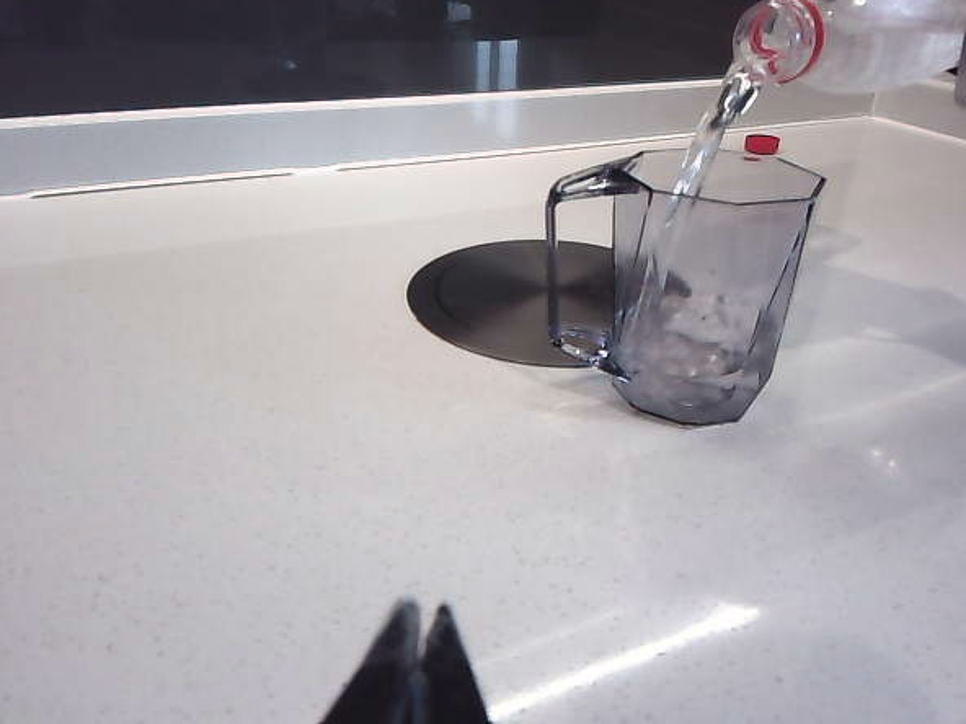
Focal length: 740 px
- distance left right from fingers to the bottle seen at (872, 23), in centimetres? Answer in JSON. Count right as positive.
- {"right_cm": 15.3}
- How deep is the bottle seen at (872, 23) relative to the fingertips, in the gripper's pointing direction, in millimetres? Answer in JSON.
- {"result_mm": 250}
